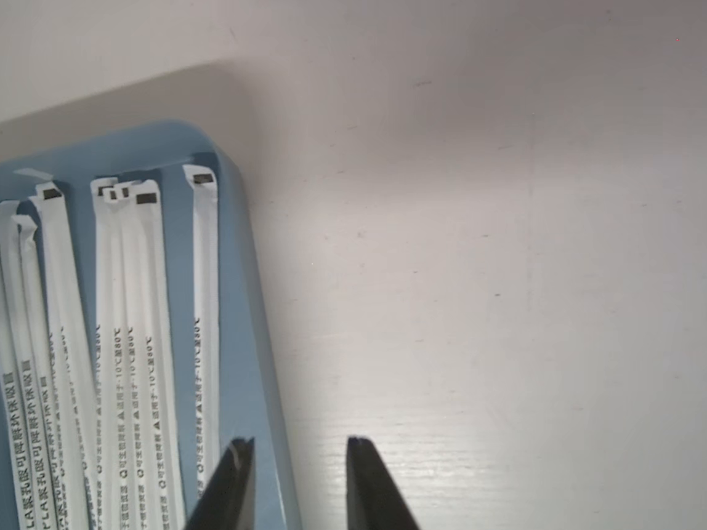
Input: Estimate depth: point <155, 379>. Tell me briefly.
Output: 204 mm from the camera.
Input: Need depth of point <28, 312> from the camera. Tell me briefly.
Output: 207 mm from the camera.
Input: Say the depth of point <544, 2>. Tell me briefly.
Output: The depth is 186 mm.
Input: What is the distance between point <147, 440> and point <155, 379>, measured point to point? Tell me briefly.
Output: Straight line: 32 mm.
